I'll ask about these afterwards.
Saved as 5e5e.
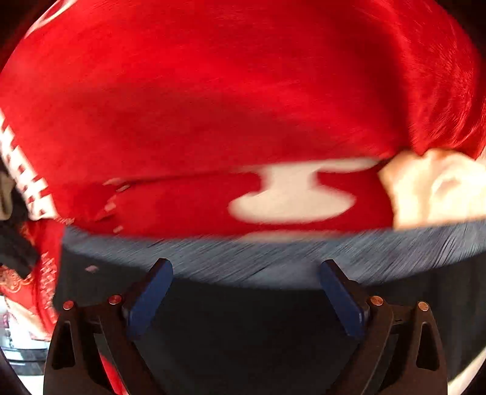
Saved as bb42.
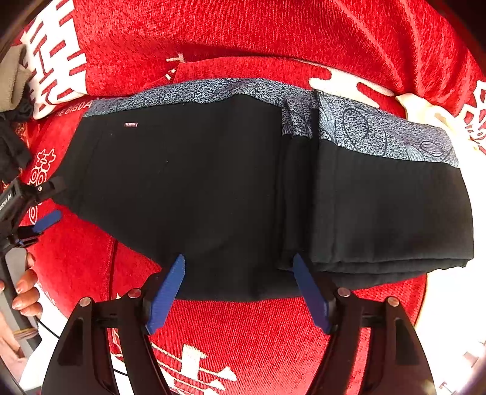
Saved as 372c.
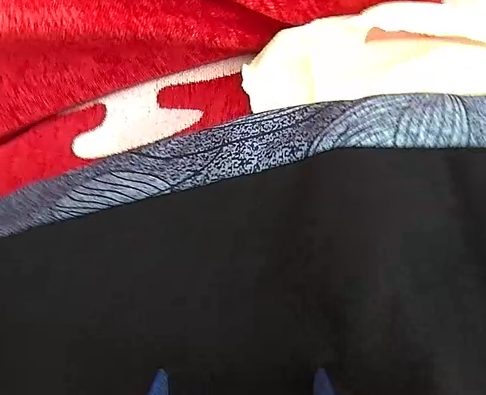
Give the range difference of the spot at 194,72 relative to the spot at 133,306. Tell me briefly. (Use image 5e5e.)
Something like 3.3 centimeters.
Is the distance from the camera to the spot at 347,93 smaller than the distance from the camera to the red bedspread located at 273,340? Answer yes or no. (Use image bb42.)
No
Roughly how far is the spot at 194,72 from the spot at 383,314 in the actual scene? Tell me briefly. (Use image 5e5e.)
Roughly 17.8 centimeters in a straight line.
